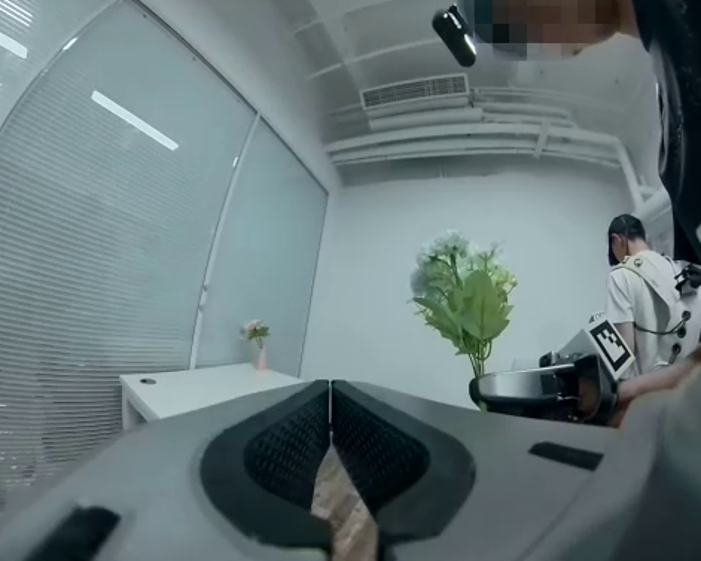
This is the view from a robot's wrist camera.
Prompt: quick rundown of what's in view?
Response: A gripper up front, a white table with a small vase of flowers, a bigger bunch of flowers held in another gripper, a couple of people, a partition with blinds and a ceiling vent.

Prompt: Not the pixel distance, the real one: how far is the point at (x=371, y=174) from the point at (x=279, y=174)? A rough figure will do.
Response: 1.2 m.

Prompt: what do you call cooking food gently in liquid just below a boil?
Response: Simmering

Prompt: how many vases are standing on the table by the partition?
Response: Just one

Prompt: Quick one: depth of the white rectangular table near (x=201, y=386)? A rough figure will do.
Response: 0.8 m.

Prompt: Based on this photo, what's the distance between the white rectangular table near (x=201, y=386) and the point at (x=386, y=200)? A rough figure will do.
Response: 2.1 m.

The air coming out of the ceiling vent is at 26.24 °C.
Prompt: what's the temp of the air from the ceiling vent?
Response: The air from the ceiling vent is at 26.24 °C.

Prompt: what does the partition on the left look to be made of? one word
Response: Glass

